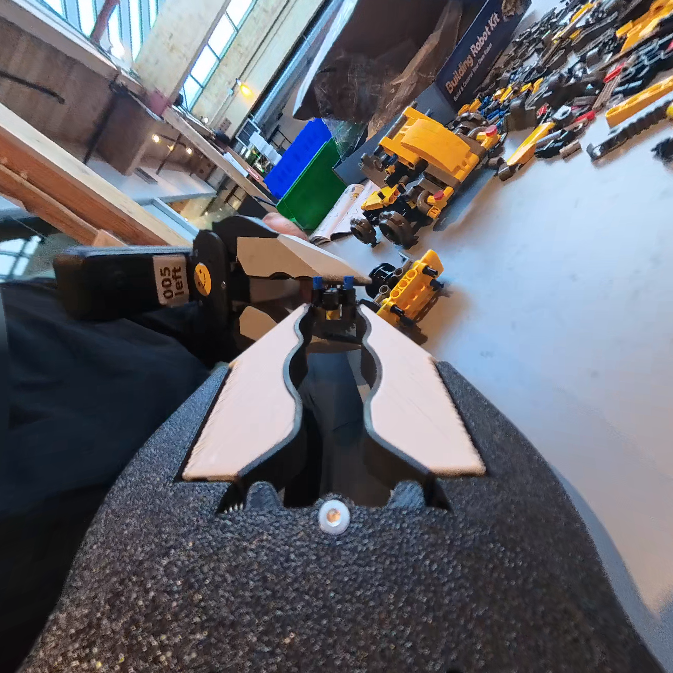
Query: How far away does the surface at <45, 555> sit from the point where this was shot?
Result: approximately 18.5 cm
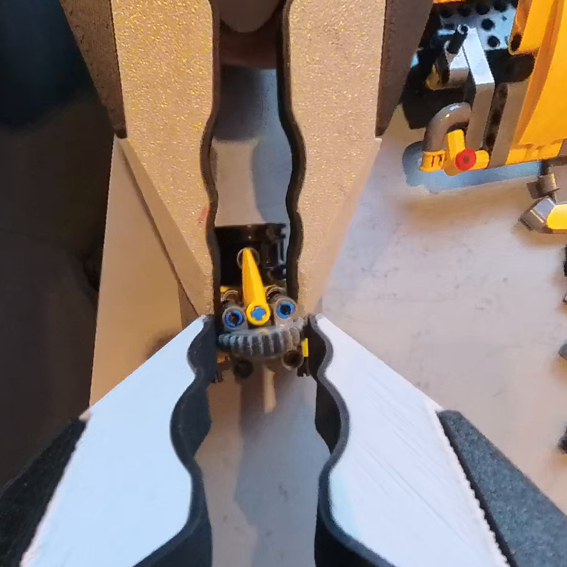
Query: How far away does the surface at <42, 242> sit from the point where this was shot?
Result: approximately 29.6 cm
